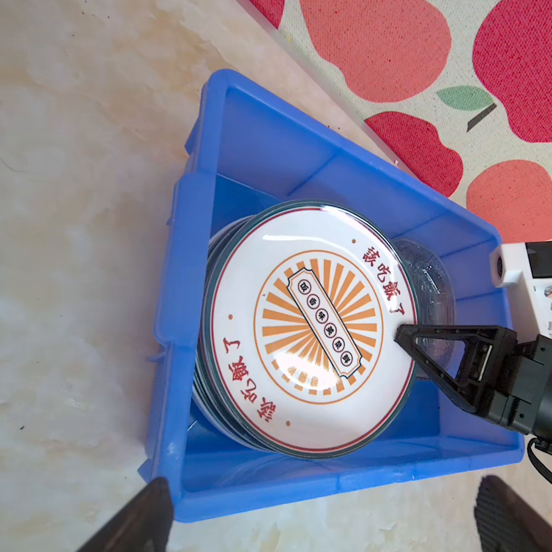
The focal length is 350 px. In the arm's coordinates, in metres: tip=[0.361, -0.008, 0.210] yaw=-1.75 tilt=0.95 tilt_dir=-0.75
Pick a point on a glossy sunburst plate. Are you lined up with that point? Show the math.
Glossy sunburst plate: at (304, 368)
Going straight down, the gripper lands at: (150, 440)
Gap right in the image ≈ 0.087 m
Gap up in the image ≈ 0.046 m
Image right, in the arm's axes = (cos(yaw), sin(yaw)) = (cos(-1.75), sin(-1.75)) = (-0.178, -0.984)
Image up, in the arm's axes = (-sin(yaw), cos(yaw)) = (0.984, -0.178)
Move = gap right × image right + gap up × image up = 0.087 × (-0.178, -0.984) + 0.046 × (0.984, -0.178) = (0.030, -0.094) m
Target = tip + move = (0.361, -0.008) + (0.030, -0.094) = (0.391, -0.102) m
Length of the move = √(0.030² + (-0.094)²) = 0.099 m
Lined up (within 0.02 m)? 0.099 ≥ 0.02, so no
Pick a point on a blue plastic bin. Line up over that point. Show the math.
Blue plastic bin: at (265, 155)
Going straight down, the gripper lands at: (150, 440)
Gap right in the image ≈ 0.049 m
Gap up in the image ≈ 0.204 m
Image right, in the arm's axes = (cos(yaw), sin(yaw)) = (cos(-1.75), sin(-1.75)) = (-0.178, -0.984)
Image up, in the arm's axes = (-sin(yaw), cos(yaw)) = (0.984, -0.178)
Move = gap right × image right + gap up × image up = 0.049 × (-0.178, -0.984) + 0.204 × (0.984, -0.178) = (0.192, -0.085) m
Target = tip + move = (0.361, -0.008) + (0.192, -0.085) = (0.553, -0.093) m
Length of the move = √(0.192² + (-0.085)²) = 0.210 m
Lined up before the move (within 0.02 m)? 0.210 ≥ 0.02, so no
